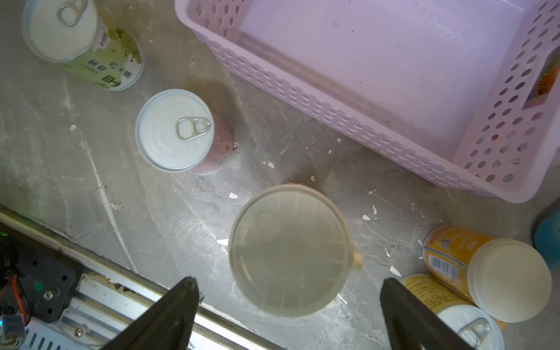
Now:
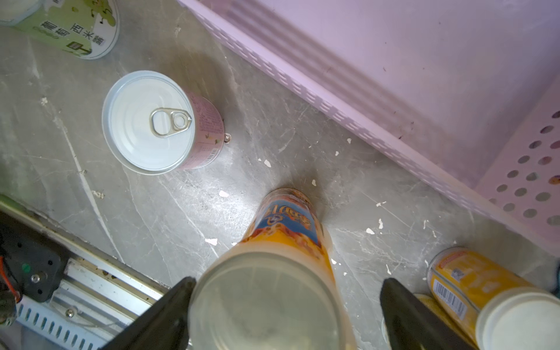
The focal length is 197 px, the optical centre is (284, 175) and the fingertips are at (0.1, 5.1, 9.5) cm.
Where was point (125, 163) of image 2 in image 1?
[153, 164]
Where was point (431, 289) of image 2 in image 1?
[428, 266]
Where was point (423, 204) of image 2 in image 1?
[408, 188]
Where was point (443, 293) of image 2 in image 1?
[438, 265]
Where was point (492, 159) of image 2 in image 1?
[458, 146]
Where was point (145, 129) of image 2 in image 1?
[171, 134]
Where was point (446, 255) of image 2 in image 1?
[435, 231]
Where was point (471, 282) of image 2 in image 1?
[458, 246]
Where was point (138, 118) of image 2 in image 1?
[166, 126]
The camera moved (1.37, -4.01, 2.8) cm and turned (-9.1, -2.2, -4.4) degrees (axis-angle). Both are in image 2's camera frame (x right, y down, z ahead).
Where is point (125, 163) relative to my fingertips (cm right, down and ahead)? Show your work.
In image 1: (153, 164)
Lens distortion: small
Corrected for the turn = (153, 164) rotated by (9.1, 2.2, 4.4) degrees = (163, 123)
Shift in y = 123 - 163 = -40 px
Pixels from centre = 123 - 175 = -52 px
Depth = (focal length · move down - pixels from centre · move ahead) / shift = (197 · (-4.01) - (-52) · 2.8) / (-40) = (-789.97 - (-145.6)) / (-40) = -644.37 / (-40) = 16.1 cm
Right of the camera = (x - centre x) · depth / focal length = (125 - 284) · 16.1 / 197 = -13.0 cm
Down from the camera = (y - centre y) · depth / focal length = (163 - 175) · 16.1 / 197 = -1.0 cm
From the fingertips = (right, down, depth) - fingertips = (-13.0, -1.0, 16.1) - (0.1, 5.1, 9.5) = (-13.1, -6.1, 6.6) cm
Between the fingers? no
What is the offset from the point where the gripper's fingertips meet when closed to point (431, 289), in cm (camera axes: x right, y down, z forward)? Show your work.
In image 1: (428, 266)
Lens distortion: small
Corrected for the turn = (428, 266) rotated by (9.1, 2.2, 4.4) degrees = (424, 243)
Shift in y = 243 - 289 = -46 px
Pixels from centre = 243 - 175 = 68 px
Depth = (focal length · move down - pixels from centre · move ahead) / shift = (197 · (-4.01) - 68 · 2.8) / (-46) = (-789.97 - 190.4) / (-46) = -980.37 / (-46) = 21.3 cm
Right of the camera ≈ 15.8 cm
Down from the camera ≈ 11.5 cm
From the fingertips = (right, down, depth) - fingertips = (15.8, 11.5, 21.3) - (0.1, 5.1, 9.5) = (15.7, 6.4, 11.8) cm
Between the fingers? no
